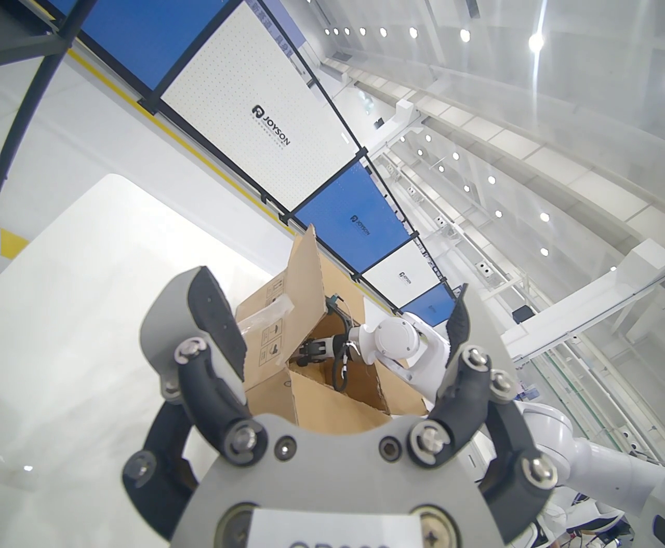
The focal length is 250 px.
Operator: Which sits closer to the camera, the surface at (529, 247) or the surface at (535, 161), in this frame?
Robot: The surface at (535, 161), it seems.
Operator: Say the depth of the surface at (294, 304). Give it in feet.
Robot: Looks like 1.4 feet.
Operator: Is the surface at (75, 144) at less than 8 feet from the camera?
Robot: yes
Operator: Depth-wise, how much farther is the surface at (509, 168) than the surface at (81, 84) (feet)?
Robot: That's about 22.6 feet.
Operator: What distance is the surface at (323, 195) from the camera at (feet)?
Robot: It's 8.9 feet away.
Operator: how far away is the surface at (81, 84) from the surface at (323, 195)
Give it in feet.
Robot: roughly 6.5 feet
